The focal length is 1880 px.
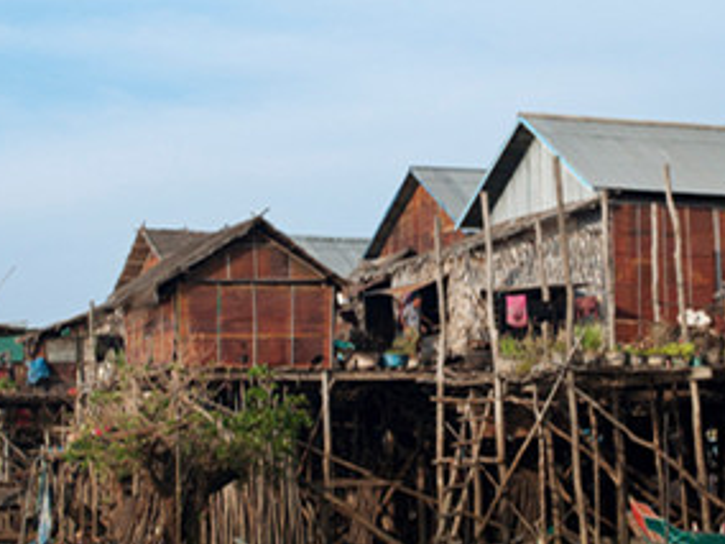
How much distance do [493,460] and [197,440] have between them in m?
5.08

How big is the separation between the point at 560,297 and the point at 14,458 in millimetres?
12891

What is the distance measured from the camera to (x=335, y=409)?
3304 cm

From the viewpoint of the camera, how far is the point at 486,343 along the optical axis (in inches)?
1342

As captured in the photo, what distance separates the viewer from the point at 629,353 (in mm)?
29889

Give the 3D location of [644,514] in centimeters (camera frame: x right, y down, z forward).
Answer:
(413, 355, 2734)

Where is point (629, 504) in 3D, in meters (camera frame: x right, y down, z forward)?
(4.42, 3.85, 30.93)

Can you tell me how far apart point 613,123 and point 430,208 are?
658 cm

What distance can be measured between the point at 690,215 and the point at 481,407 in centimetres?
781

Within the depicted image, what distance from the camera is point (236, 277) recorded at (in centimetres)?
3336

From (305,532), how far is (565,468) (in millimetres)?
4560

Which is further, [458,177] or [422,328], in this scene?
[458,177]

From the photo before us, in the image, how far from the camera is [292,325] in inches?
1318

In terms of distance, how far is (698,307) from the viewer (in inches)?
1419

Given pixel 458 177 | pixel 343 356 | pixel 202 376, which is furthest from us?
pixel 458 177

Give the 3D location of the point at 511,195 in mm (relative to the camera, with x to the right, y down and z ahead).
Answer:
(3166, -1622, 39608)

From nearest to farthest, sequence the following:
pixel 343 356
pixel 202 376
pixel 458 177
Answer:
pixel 202 376, pixel 343 356, pixel 458 177

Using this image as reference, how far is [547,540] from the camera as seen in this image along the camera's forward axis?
30038mm

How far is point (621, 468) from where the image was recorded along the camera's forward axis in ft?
98.6

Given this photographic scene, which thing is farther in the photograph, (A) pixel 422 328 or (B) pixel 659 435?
(A) pixel 422 328

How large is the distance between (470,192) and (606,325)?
10674mm

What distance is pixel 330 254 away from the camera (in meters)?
54.0

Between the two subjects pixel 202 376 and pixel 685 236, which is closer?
pixel 202 376
